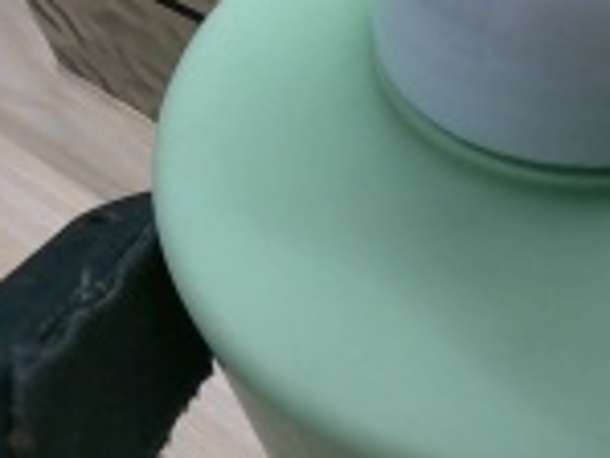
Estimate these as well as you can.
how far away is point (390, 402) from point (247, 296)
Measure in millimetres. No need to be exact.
About 14 mm
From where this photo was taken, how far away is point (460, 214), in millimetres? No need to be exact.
About 65 mm
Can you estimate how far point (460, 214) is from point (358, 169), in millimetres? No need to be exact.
About 9 mm
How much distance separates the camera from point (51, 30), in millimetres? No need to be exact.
About 355 mm
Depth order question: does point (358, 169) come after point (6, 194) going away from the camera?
No
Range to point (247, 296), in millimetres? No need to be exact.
About 68 mm
